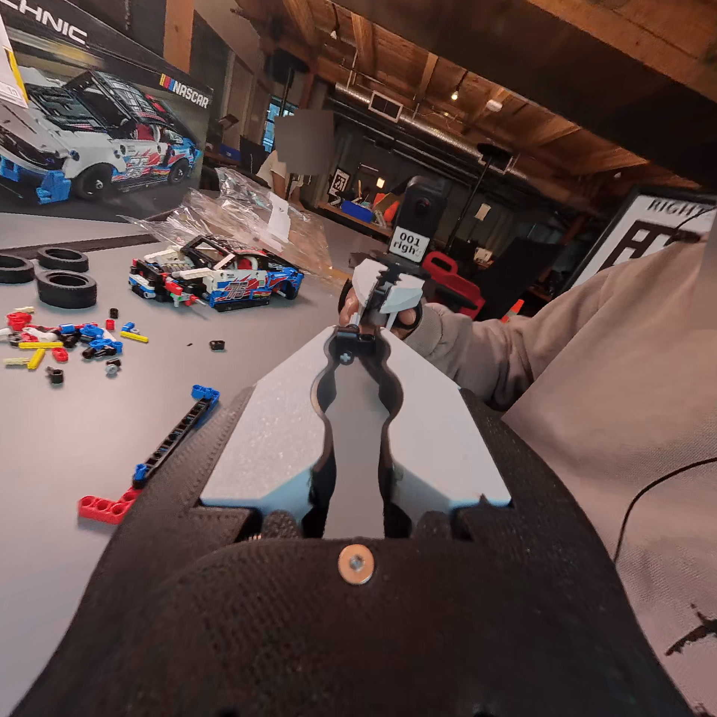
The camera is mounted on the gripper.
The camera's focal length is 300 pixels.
1. If you measured from the camera, how much farther would point <514, 51> be than point <310, 422>?
302.2 centimetres
2. If you measured from the camera, how much farther would point <189, 37> be than point <651, 625>?
290.4 centimetres
3. If you measured from the camera, how much farther would point <362, 236> be than point <574, 412>?
139.7 centimetres
4. Work out how far point <189, 37> is from point <574, 412>.
474.8 centimetres
